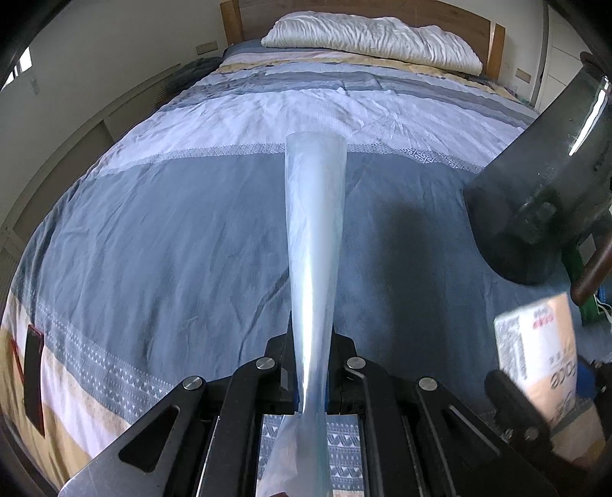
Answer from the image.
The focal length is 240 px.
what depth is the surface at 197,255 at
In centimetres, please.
Around 20 cm
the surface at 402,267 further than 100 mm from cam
Yes
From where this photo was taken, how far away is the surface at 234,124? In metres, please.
Around 0.36 m
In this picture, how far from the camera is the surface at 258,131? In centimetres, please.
Around 33 cm
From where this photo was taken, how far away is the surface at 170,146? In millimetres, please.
Around 343 mm
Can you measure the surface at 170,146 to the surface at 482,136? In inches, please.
Around 23 in
